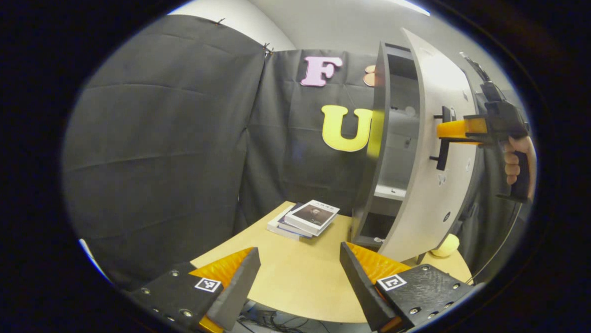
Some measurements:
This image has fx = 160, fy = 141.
### Which one is more in the foreground, the table at 298,283 or the surface at 389,172? Reply in plain English.
That's the table at 298,283.

### Tell me the distance from the viewpoint to the surface at 294,285. Roughly is fine. Reply in plain English.
Looks like 383 millimeters.

### What's the distance between the surface at 294,285 and the table at 298,283? Roughly is fine. Reply in plain English.
Roughly 20 millimeters in a straight line.

### the surface at 311,285 vs the surface at 364,124, which is further away
Reply in plain English.
The more distant is the surface at 364,124.

### What's the depth of the surface at 291,238 in this frame? Roughly is fine. Reply in plain English.
658 millimeters from the camera.

### What distance is the surface at 366,245 from the camera at? Roughly is fine. Reply in plain English.
The surface at 366,245 sits about 487 millimeters away.

